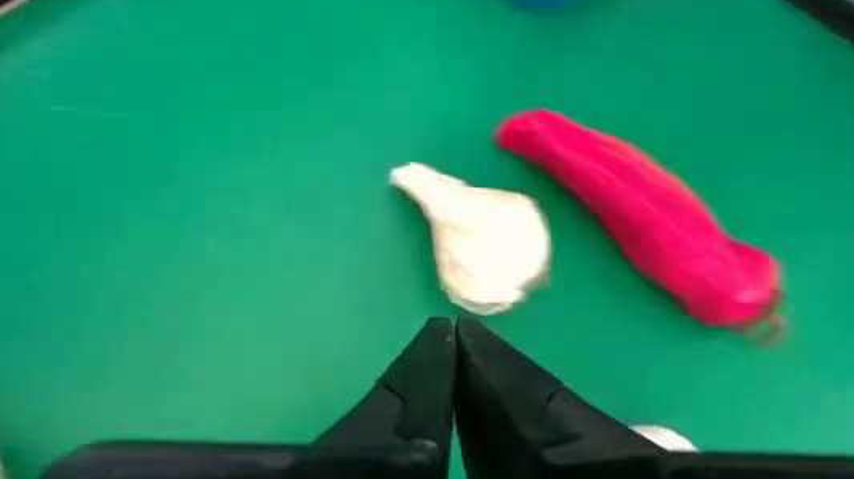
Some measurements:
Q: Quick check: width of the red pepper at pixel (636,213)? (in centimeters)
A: Approximately 3.5 centimeters.
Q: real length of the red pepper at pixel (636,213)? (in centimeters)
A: My estimate is 15.2 centimeters.
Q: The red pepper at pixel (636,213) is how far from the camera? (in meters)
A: About 0.203 meters from the camera.
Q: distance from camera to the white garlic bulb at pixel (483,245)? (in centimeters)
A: I'd say 17.7 centimeters.
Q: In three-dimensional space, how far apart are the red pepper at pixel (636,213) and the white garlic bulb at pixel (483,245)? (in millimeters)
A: 72 millimeters or so.
